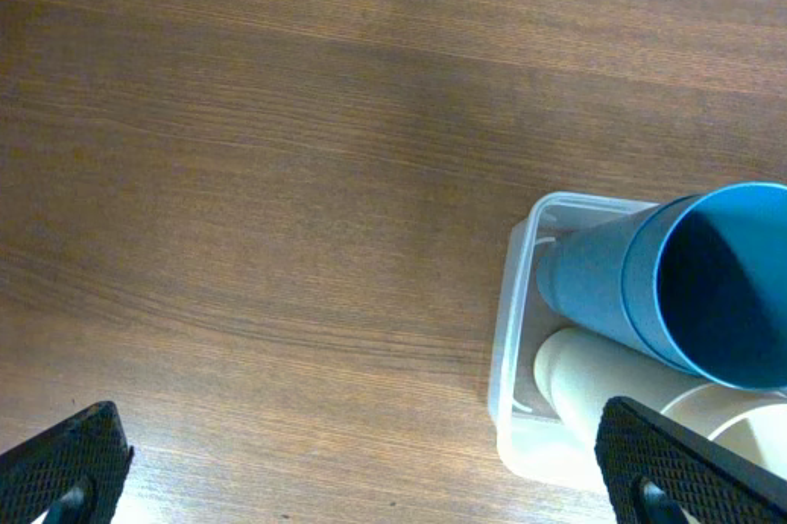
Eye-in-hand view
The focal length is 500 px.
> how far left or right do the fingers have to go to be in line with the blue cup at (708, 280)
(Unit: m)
0.204 meters right, approximately.
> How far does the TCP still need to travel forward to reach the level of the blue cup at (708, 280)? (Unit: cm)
Estimated 18.5 centimeters.
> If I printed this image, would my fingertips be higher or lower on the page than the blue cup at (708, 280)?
In the image, the fingertips appear lower than the blue cup at (708, 280).
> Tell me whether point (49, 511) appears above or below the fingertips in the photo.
In the photo, point (49, 511) is below the fingertips.
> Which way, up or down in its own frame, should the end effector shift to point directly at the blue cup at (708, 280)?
The gripper should go down.
